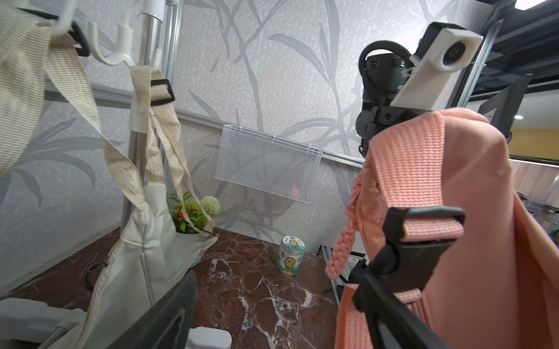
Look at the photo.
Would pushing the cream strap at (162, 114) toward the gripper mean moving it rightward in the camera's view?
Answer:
yes
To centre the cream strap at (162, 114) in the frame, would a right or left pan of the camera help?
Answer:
left
